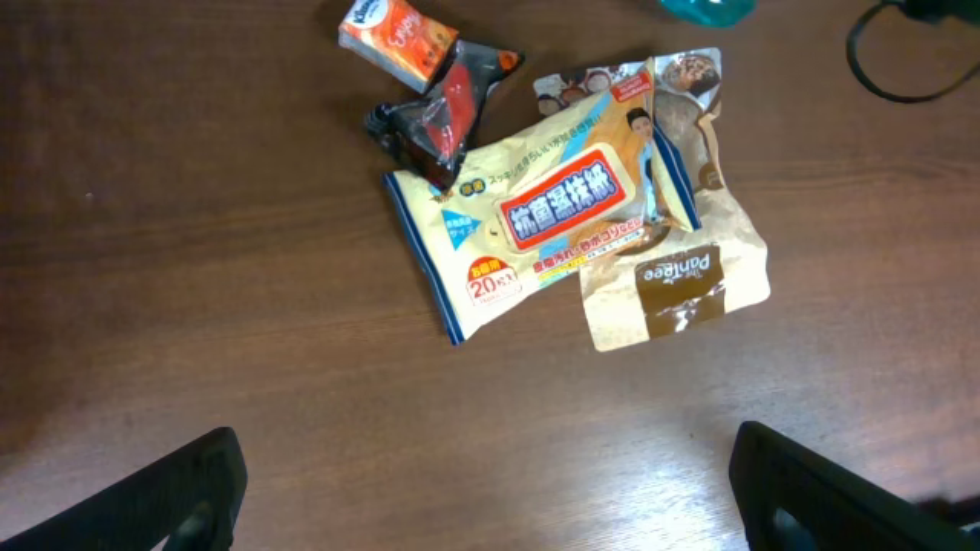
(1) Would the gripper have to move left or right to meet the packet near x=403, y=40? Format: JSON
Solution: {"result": "left"}
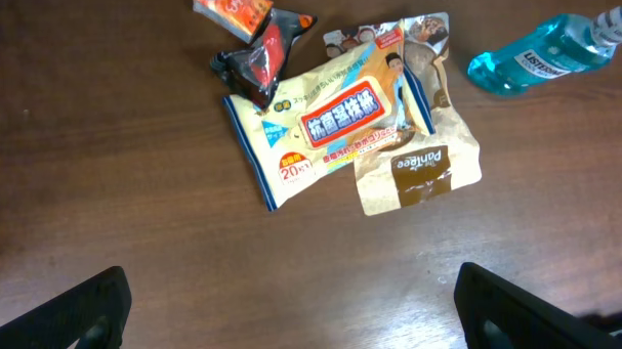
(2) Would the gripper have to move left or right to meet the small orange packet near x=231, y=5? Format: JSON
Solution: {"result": "left"}
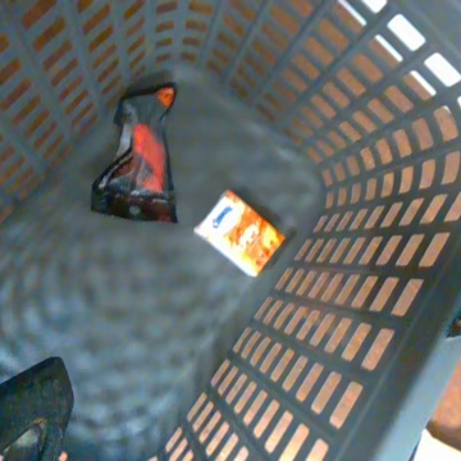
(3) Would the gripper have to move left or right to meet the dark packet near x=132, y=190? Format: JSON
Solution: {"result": "left"}
